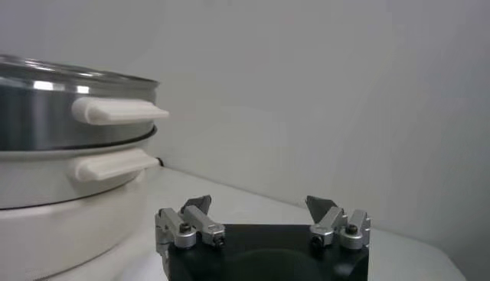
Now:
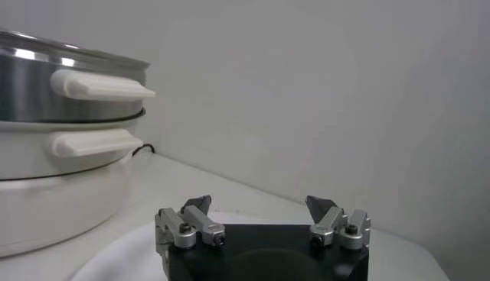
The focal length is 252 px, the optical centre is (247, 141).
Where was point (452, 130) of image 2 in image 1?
[458, 130]
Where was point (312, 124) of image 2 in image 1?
[318, 130]
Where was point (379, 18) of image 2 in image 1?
[378, 24]
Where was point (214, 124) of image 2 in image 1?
[221, 135]
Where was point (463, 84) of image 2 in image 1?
[466, 84]
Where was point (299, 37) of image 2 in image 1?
[301, 47]
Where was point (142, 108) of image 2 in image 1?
[153, 126]
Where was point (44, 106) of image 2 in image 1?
[65, 134]
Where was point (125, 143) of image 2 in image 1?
[144, 164]
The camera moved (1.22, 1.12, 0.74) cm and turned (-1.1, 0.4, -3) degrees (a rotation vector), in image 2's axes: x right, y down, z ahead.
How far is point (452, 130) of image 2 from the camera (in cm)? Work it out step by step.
Match in image 1: (458, 130)
Lens distortion: small
Without the rotation = (458, 130) rotated by (1.1, -0.4, 3) degrees = (456, 136)
Disparity in y = 136 - 130 = 6 px, too small to triangulate
Depth ≈ 43.8 cm
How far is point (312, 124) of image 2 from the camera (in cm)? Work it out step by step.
Match in image 1: (318, 130)
Lens distortion: small
Without the rotation = (318, 130) rotated by (1.1, -0.4, 3) degrees = (317, 129)
Disparity in x = 317 - 312 = 5 px, too small to triangulate
Depth ≈ 51.0 cm
